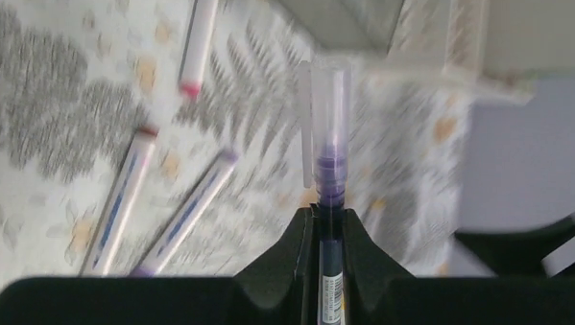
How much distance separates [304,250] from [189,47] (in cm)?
20.2

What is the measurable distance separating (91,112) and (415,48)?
0.272 meters

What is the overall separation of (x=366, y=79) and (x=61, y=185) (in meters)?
0.292

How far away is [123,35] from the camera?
240 mm

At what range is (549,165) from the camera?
0.623 metres

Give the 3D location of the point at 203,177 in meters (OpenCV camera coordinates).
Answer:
(-0.056, 0.010, 0.290)

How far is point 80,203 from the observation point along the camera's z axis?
0.773ft

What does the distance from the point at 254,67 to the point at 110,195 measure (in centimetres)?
13.3

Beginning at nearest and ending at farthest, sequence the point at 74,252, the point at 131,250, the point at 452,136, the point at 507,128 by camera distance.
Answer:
the point at 74,252 < the point at 131,250 < the point at 452,136 < the point at 507,128

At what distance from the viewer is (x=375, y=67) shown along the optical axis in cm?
40.2

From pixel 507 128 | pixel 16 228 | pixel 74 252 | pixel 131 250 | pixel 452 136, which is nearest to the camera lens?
pixel 16 228

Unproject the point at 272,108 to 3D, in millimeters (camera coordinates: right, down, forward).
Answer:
(-11, -42, 329)

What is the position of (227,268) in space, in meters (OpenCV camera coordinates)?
(-0.043, 0.080, 0.317)

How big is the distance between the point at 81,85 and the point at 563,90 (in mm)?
674

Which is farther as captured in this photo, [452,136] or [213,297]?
[452,136]

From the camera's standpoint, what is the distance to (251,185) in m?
0.323

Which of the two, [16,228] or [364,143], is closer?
[16,228]

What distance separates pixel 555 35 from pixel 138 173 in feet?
1.285

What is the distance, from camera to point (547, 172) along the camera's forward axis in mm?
625

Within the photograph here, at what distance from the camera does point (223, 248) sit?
311 mm

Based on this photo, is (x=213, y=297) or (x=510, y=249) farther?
(x=510, y=249)

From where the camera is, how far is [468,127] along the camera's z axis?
0.649m

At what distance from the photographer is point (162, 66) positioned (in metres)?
0.259
